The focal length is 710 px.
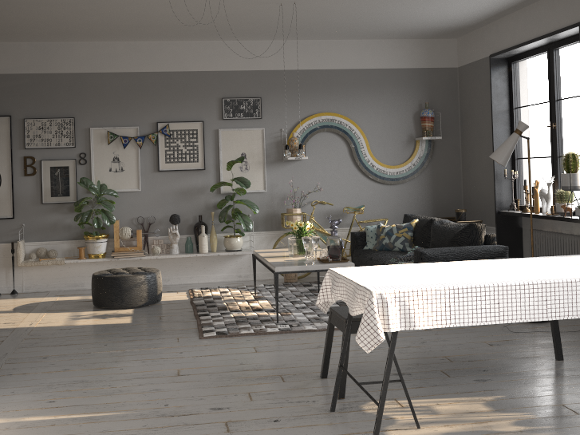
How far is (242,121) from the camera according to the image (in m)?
8.76

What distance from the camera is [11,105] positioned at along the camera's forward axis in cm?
823

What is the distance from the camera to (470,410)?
3978 mm

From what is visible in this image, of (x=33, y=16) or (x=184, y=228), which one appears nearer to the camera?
(x=33, y=16)

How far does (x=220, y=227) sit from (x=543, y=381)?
501 cm

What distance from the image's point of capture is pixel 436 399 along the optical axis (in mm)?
4176

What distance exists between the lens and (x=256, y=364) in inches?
196

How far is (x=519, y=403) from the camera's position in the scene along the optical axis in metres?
4.08

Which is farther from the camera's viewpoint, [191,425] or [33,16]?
[33,16]

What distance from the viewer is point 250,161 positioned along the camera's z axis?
8.79 metres

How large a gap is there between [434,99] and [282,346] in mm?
4908

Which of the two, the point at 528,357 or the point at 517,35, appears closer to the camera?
the point at 528,357

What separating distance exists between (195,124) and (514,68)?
12.6 feet

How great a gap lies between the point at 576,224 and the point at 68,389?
5.31m

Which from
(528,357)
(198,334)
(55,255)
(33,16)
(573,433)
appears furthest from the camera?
(55,255)

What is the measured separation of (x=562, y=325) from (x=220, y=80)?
15.9 ft

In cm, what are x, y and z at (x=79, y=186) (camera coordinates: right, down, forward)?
(-255, -37, 843)

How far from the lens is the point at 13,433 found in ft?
12.3

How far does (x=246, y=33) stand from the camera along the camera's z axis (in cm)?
825

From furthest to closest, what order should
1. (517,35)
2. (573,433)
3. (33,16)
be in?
(517,35) > (33,16) > (573,433)

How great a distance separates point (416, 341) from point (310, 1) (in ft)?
11.2

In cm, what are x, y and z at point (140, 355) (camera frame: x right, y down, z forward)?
(-111, 103, 530)

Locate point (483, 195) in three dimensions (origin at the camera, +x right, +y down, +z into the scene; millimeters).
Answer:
(2362, -270, 8753)
